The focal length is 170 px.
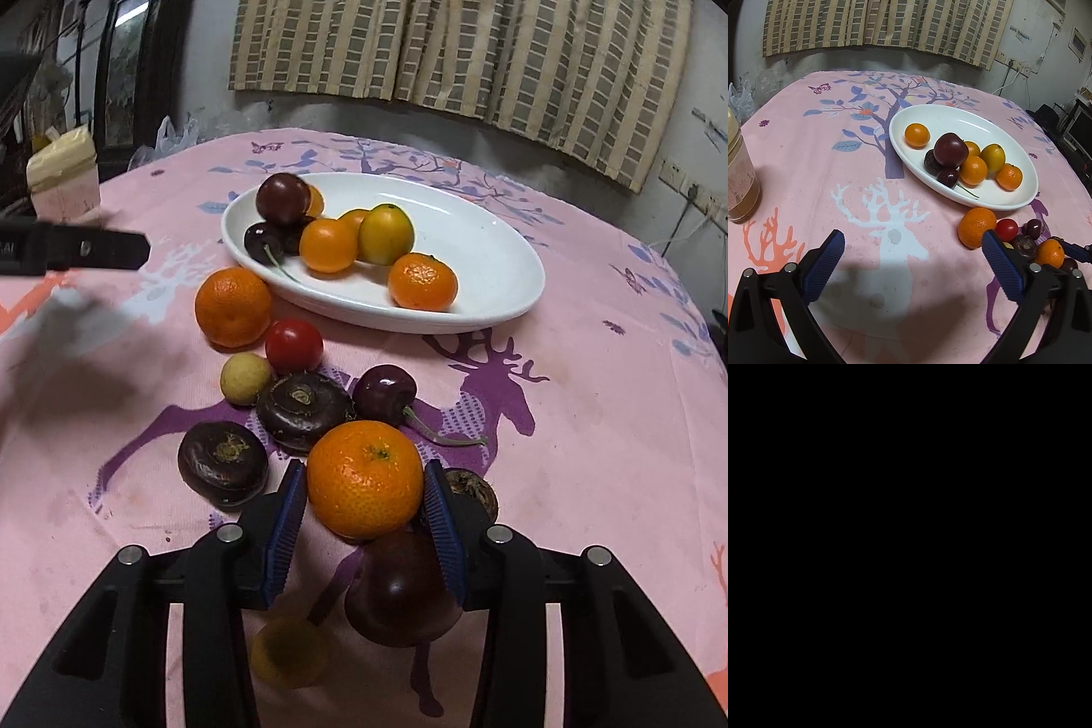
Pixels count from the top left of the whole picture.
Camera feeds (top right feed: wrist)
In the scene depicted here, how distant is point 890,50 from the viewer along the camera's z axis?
0.793m

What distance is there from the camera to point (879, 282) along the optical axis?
13.0cm

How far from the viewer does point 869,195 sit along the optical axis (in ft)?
0.622

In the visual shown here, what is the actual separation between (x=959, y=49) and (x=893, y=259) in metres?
0.984

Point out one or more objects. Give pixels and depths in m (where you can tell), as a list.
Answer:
- white oval plate (1021,165)
- cherry tomato (1006,229): 0.165 m
- pink patterned tablecloth (802,156): 0.205 m
- mandarin (1050,253): 0.140 m
- dark plum (950,149): 0.176 m

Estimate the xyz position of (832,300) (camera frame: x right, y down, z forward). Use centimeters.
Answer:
(-6.5, 9.9, 10.8)

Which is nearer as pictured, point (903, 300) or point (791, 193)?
point (903, 300)

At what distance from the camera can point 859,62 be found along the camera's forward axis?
826mm

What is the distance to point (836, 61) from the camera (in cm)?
78.5

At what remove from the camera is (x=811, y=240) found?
0.139 m

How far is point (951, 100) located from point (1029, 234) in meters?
0.396

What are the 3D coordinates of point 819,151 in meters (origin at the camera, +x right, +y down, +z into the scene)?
(-0.128, -0.042, 0.217)

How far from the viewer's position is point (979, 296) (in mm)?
132

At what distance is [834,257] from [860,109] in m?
0.302

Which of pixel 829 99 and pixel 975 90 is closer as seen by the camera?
pixel 829 99

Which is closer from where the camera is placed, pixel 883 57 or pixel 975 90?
pixel 975 90

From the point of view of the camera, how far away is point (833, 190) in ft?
0.599

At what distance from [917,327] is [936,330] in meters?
0.017
